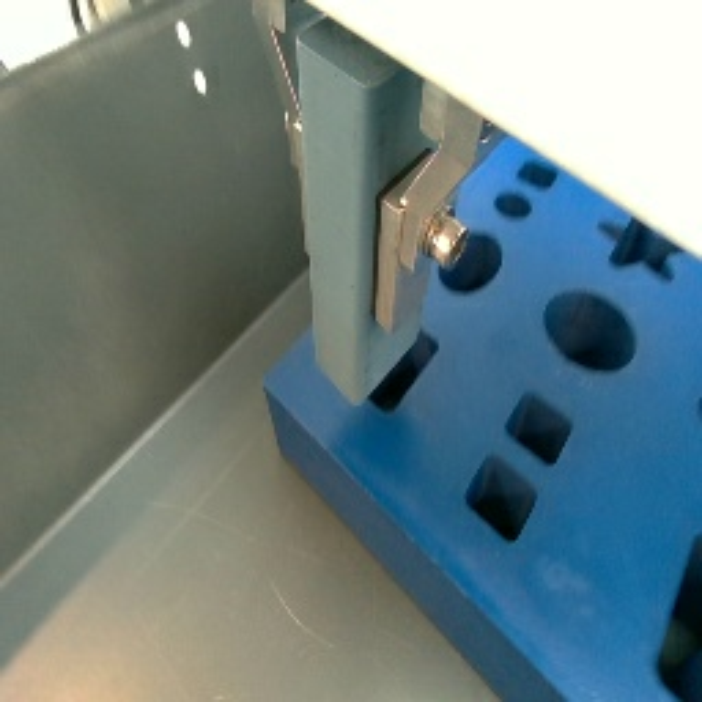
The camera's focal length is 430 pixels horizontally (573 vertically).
Q1. Are the camera and pixel column 102, row 401 separated by more than 20 inches? True or false?
A1. false

Q2. Let me know whether pixel column 259, row 259 is farther from the camera than 20 inches. True or false?
A2. false

Q3. Give the depth of pixel column 132, row 456 relative to the camera. [inches]
A3. 9.9

Q4. When you look at this photo, can you tell me which of the two, pixel column 533, row 440 or pixel column 632, row 486, is positioned farther away from the camera that took it?
A4. pixel column 533, row 440

Q5. Estimate depth: pixel column 541, row 434. [inches]
A5. 8.0

Q6. Next, the distance between pixel column 20, row 253 and pixel column 132, row 456. [inches]
A6. 4.0

Q7. i need the depth for pixel column 20, row 253
[inches]
A7. 7.9

Q8. how far pixel column 533, row 440 from pixel column 632, row 486
[inches]
A8. 1.8

